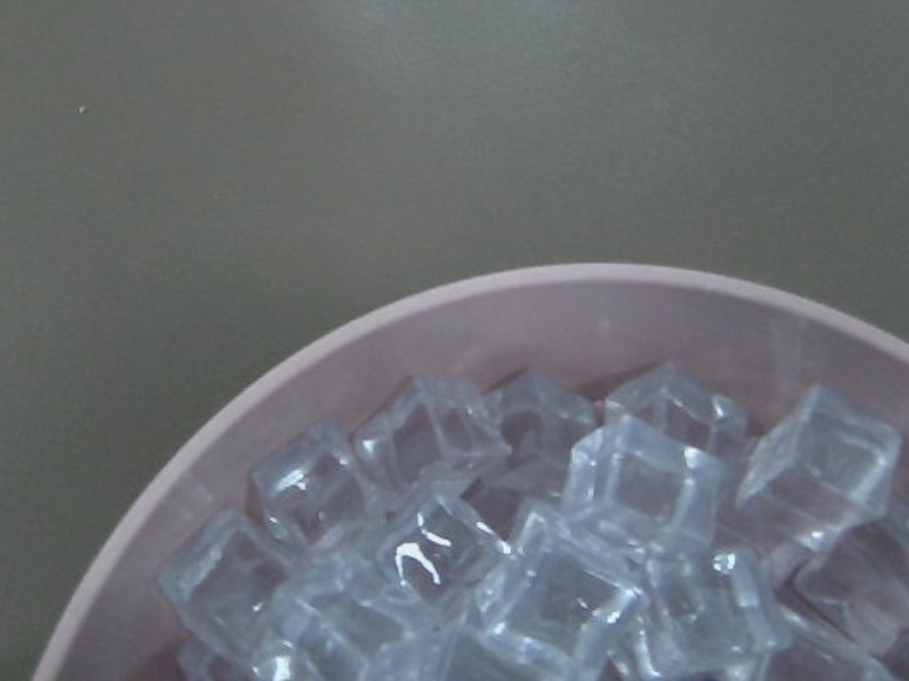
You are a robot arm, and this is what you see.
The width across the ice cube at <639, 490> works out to 31 millimetres.
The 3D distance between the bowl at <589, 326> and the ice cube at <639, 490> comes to 36 millimetres.
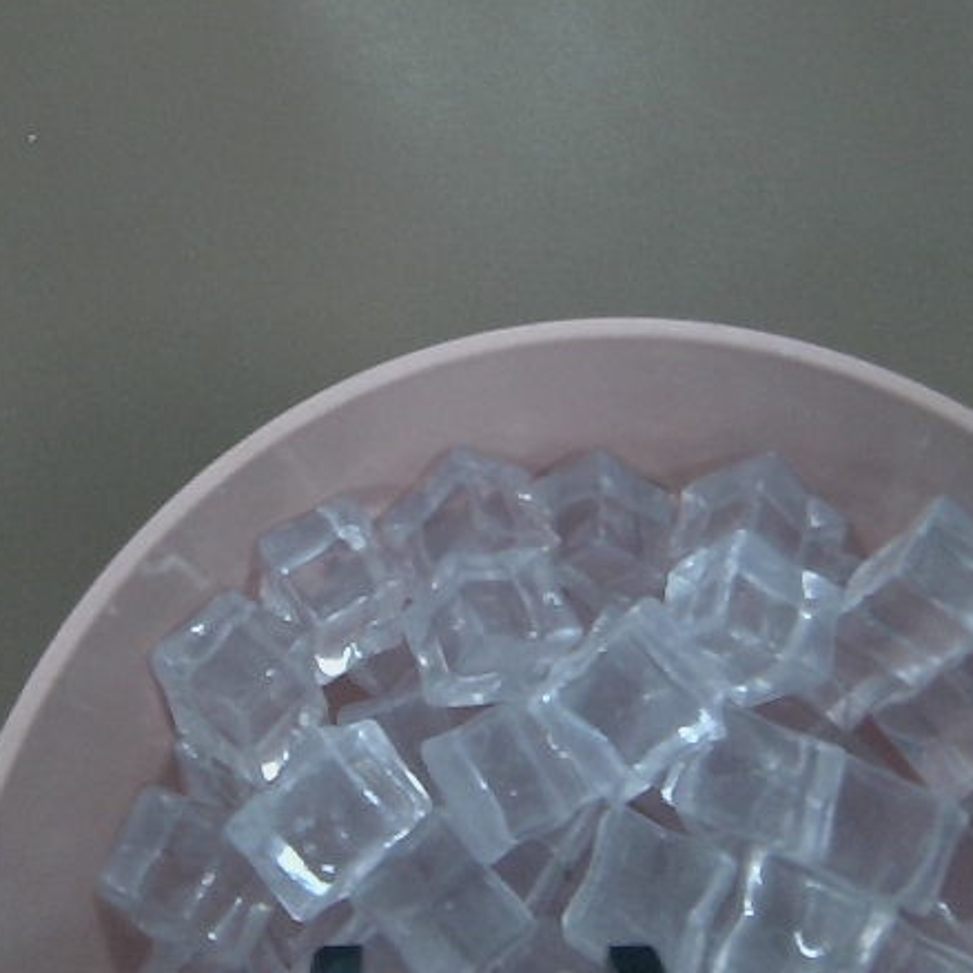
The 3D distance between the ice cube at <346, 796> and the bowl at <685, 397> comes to 89 millimetres.
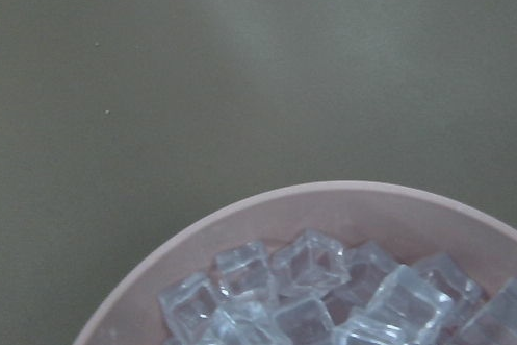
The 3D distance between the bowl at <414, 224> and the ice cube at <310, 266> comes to 46 millimetres.
